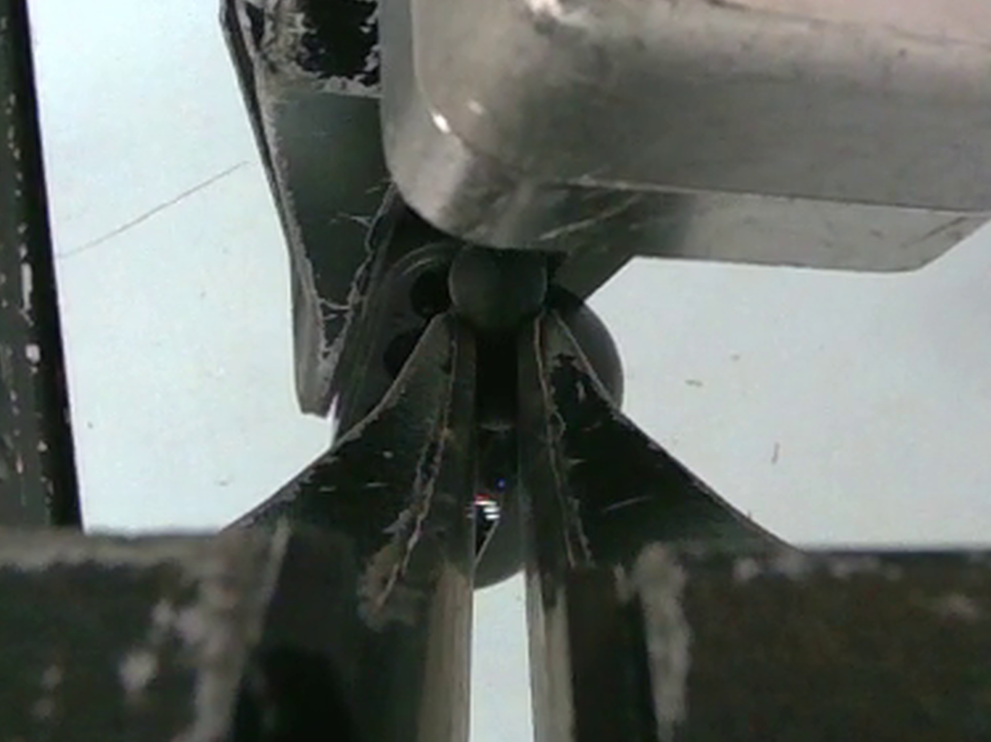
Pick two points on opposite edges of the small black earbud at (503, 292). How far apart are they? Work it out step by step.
Actual size: about 1.2 cm
Edge pixels: (450, 285), (541, 297)
Size in pixels = sqrt((541 - 450)^2 + (297 - 285)^2) = 92 px
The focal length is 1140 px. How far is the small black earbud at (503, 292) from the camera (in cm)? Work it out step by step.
Depth = focal length * actual size / size in pixels = 1140 * 1.2 / 92 = 14.9 cm
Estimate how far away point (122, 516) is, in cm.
39.1
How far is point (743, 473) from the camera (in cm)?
40.2
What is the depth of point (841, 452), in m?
0.40
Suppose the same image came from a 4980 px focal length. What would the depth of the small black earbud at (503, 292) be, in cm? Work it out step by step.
Depth = focal length * actual size / size in pixels = 4980 * 1.2 / 92 = 65.0 cm
